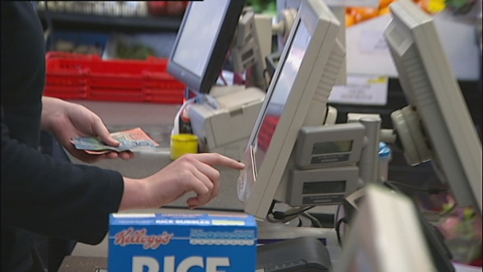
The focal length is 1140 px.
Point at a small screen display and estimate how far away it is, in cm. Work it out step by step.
Position in the image: (281, 93)
Edge pixels: (256, 167), (304, 24)
Size in pixels = √((304 − 256)² + (167 − 24)²) = 151 px
Real size ≈ 24.2 cm
Depth = focal length × real size ÷ size in pixels = 1140 × 24.2 ÷ 151 = 182.7 cm
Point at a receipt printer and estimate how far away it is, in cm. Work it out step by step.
Position in the image: (226, 119)
Edge pixels: (200, 151), (252, 87)
Size in pixels = √((252 − 200)² + (151 − 87)²) = 82 px
Real size ≈ 17.3 cm
Depth = focal length × real size ÷ size in pixels = 1140 × 17.3 ÷ 82 = 240.5 cm
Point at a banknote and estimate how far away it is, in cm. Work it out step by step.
Position in the image: (121, 136)
Edge pixels: (70, 142), (156, 142)
Size in pixels = 156 − 70 = 86 px
Real size ≈ 14.2 cm
Depth = focal length × real size ÷ size in pixels = 1140 × 14.2 ÷ 86 = 188.2 cm
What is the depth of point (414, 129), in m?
1.79
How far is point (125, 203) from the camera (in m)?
1.58
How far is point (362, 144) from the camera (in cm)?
181.9
